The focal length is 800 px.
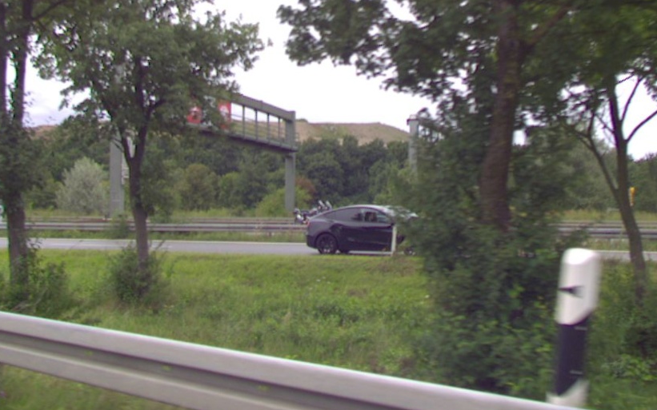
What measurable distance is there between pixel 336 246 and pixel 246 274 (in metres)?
4.22

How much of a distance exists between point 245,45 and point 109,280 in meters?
6.70

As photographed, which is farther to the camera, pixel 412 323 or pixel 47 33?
pixel 412 323

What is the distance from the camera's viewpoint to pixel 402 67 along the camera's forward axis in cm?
702

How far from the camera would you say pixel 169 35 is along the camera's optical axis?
16.7 meters

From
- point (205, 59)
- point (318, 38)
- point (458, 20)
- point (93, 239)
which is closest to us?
point (458, 20)

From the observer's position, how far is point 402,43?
7.04m

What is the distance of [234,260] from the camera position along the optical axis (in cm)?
2414

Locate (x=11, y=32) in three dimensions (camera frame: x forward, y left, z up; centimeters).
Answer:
(1066, 431, 228)

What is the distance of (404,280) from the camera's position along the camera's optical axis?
21.0 m

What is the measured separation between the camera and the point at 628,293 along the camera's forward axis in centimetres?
1887

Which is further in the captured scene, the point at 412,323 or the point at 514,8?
the point at 412,323

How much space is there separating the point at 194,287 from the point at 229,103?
193 inches

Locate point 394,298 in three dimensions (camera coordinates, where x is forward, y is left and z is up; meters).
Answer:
(19.81, -1.60, -2.24)

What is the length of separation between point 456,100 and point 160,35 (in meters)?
11.2

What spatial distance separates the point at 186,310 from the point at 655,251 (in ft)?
60.9

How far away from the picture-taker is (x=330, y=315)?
17752 millimetres

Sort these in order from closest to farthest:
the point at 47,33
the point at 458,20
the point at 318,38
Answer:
1. the point at 458,20
2. the point at 318,38
3. the point at 47,33

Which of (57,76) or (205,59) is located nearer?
(57,76)

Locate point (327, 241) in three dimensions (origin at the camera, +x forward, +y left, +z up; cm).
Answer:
(2584, 3, -115)

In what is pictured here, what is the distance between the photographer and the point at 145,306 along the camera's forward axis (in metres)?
17.9

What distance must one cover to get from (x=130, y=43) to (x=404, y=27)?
11.0 meters

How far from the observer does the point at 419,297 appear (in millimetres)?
19842
